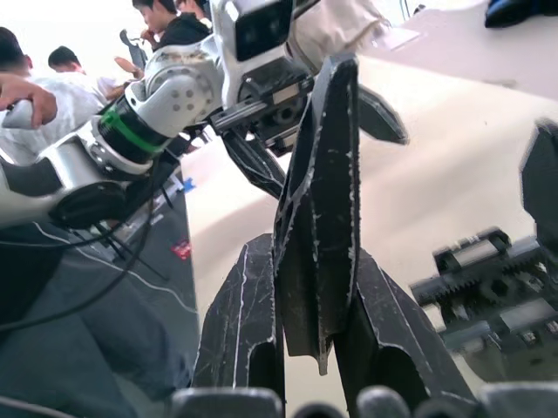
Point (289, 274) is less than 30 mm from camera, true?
no
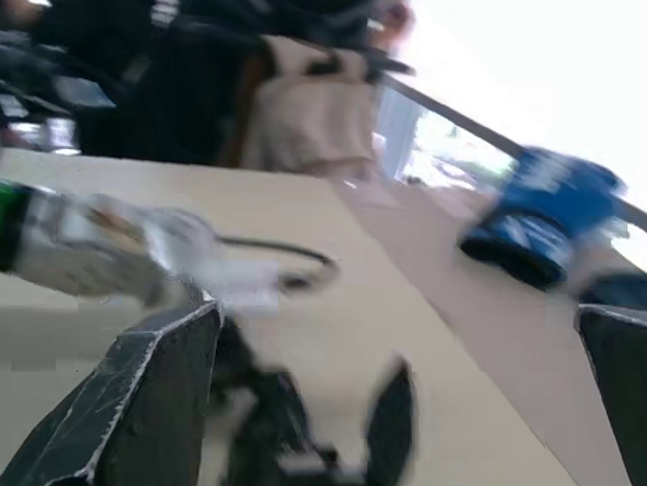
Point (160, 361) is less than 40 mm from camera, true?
no
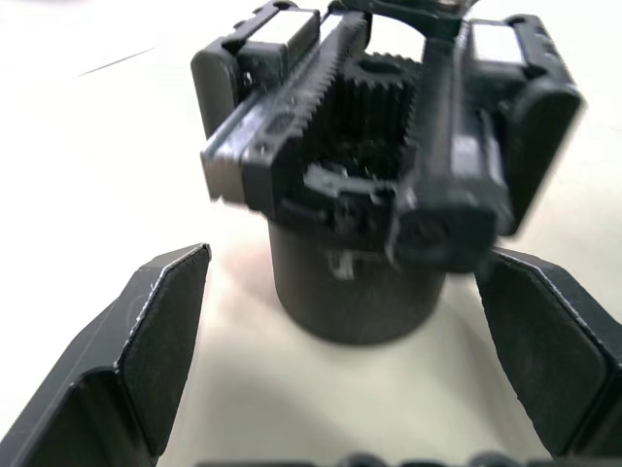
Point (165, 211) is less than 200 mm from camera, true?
yes
